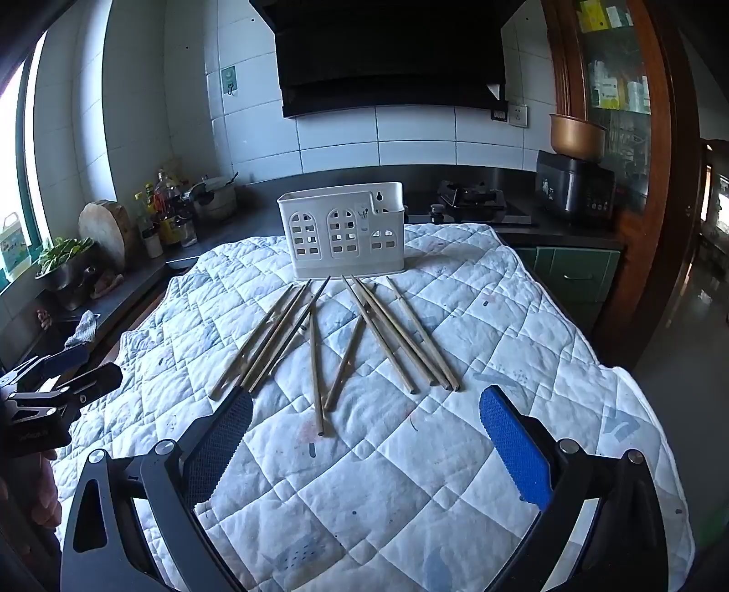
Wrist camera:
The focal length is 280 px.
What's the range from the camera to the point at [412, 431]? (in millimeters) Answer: 228
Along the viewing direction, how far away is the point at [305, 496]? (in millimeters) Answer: 182
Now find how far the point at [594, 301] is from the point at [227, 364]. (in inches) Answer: 43.3
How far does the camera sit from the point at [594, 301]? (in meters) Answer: 0.760
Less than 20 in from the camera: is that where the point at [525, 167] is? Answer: no
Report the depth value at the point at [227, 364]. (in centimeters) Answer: 31.2
